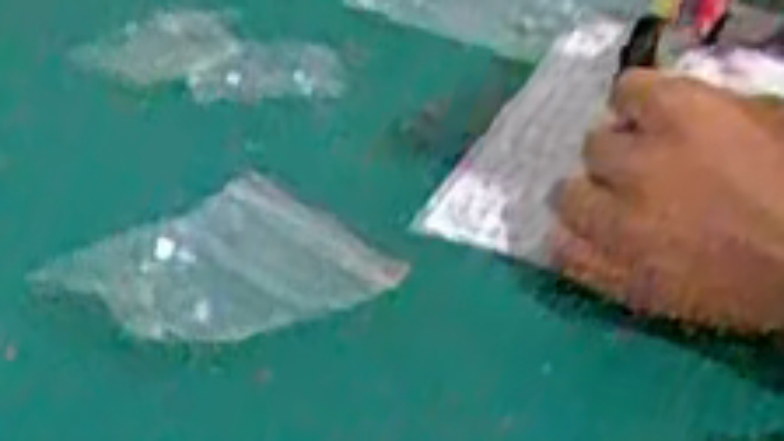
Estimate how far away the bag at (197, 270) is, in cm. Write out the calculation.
Edge pixels: (32, 279), (407, 267)
Physical size ~ 12.7 cm
Apparent size = sqrt((407 - 32)**2 + (279 - 267)**2) = 375 px
Focal length ~ 1970 px
Depth = focal length * physical size / apparent size = 1970 * 12.7 / 375 = 66.7 cm
